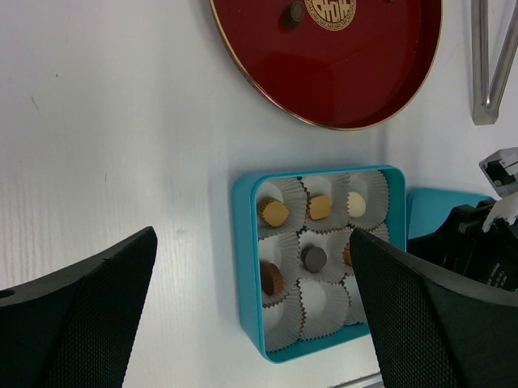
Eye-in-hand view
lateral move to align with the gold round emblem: right 9.0 centimetres
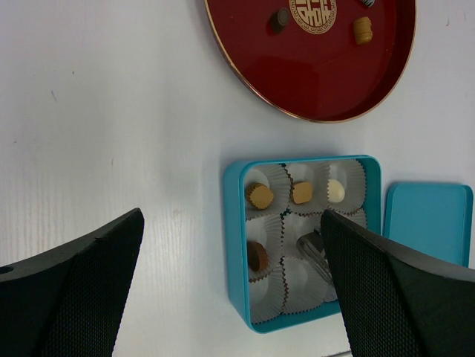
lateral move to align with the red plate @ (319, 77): right 10.9 centimetres
